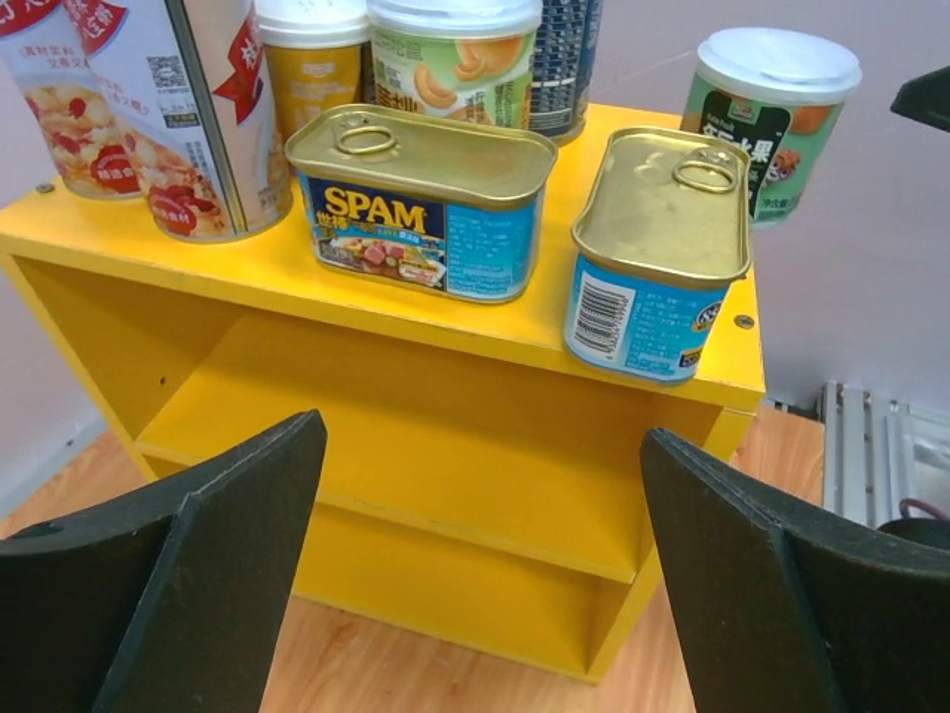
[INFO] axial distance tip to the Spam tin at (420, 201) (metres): 0.095
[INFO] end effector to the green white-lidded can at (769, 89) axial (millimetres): 153
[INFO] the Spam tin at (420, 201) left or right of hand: left
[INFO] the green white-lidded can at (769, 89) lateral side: right
